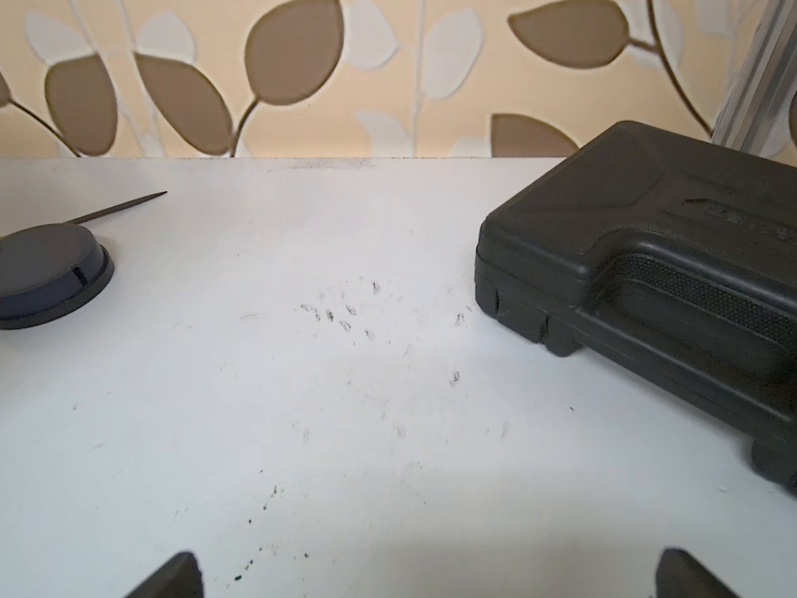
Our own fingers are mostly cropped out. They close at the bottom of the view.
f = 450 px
The forward distance from the fingertips along the gripper's axis to the black oval mouse near (37, 274) is 20.5 cm.
In this image, the black oval mouse near (37, 274) sits on the gripper's left.
